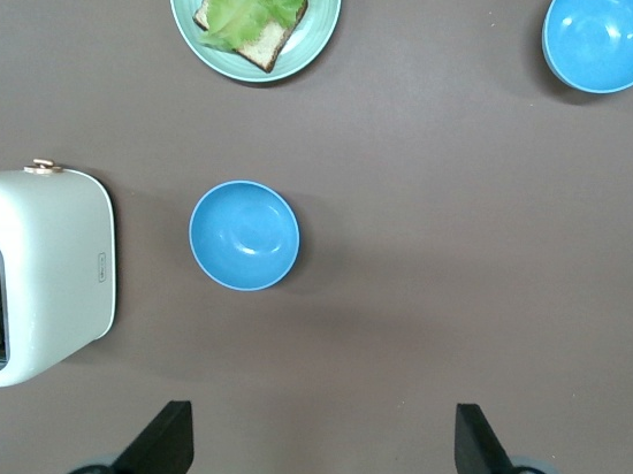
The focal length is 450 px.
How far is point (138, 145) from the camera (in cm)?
57.3
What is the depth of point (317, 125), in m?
0.558
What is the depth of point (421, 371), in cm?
62.0
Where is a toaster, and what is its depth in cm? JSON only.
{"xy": [47, 213], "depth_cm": 46.9}
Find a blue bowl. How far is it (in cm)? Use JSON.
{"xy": [608, 27], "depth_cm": 50.8}
